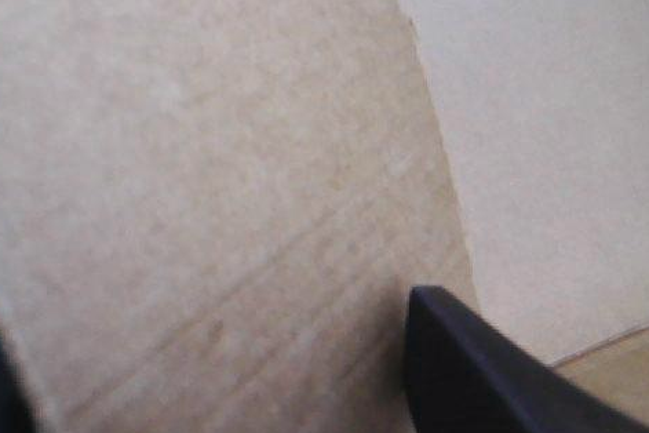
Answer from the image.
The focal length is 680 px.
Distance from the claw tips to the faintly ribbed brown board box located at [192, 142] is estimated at 5cm.
